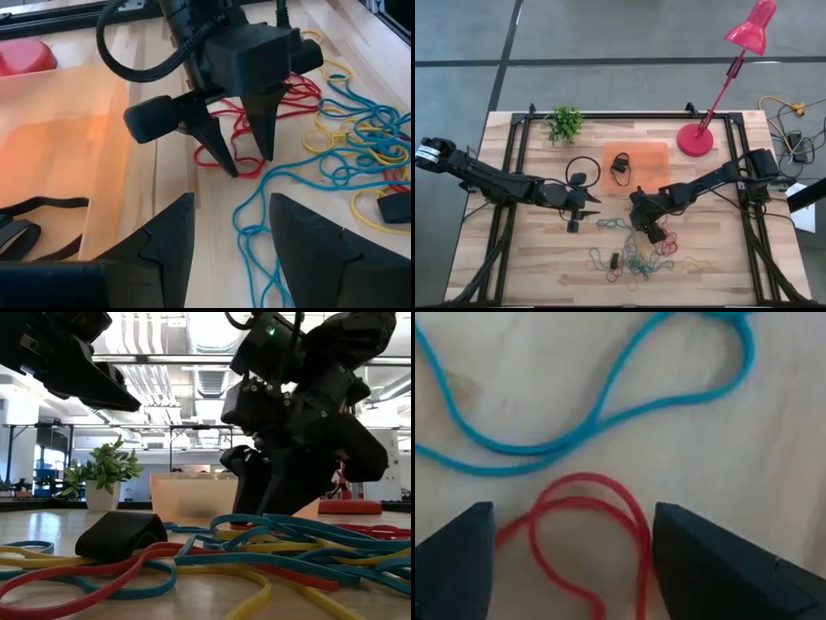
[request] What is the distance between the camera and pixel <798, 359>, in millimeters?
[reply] 132 millimeters.
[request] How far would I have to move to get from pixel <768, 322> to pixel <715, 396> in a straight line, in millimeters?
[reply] 28 millimeters.
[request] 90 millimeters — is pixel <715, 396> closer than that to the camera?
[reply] No.
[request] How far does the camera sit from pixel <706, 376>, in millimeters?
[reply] 126 millimeters.
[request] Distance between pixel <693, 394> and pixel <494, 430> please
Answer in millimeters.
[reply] 52 millimeters.
